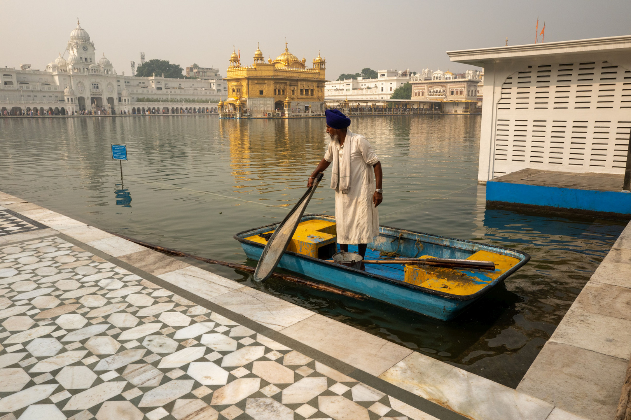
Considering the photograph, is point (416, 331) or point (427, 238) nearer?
point (416, 331)

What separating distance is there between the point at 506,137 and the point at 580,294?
651 cm

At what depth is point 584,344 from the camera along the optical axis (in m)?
3.04

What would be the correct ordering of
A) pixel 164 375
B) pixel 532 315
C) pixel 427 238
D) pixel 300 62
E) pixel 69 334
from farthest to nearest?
pixel 300 62 → pixel 427 238 → pixel 532 315 → pixel 69 334 → pixel 164 375

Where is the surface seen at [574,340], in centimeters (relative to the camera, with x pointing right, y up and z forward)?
(179, -90, 310)

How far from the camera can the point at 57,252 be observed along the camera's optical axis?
5.26m

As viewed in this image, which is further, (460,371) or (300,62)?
(300,62)

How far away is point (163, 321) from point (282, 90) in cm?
6617

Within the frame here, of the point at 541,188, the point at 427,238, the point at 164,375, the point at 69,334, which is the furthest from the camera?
the point at 541,188

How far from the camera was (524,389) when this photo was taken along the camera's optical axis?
2.63 m

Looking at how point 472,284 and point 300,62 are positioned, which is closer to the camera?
point 472,284

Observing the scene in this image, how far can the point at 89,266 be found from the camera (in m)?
4.82

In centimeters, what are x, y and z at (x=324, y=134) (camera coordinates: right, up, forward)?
(56, 495, 2945)

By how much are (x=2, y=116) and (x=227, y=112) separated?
32433 mm

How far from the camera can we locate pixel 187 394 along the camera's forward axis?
8.64ft

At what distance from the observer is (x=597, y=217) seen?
7453 millimetres

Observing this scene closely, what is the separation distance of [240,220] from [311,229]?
2.61 meters

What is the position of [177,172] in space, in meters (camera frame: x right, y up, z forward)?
(-4.05, 1.09, 13.13)

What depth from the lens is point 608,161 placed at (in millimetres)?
8492

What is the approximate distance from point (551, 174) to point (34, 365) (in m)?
9.02

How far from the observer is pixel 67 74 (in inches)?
2953

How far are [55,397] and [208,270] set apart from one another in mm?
2809

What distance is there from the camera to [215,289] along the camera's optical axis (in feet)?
14.0
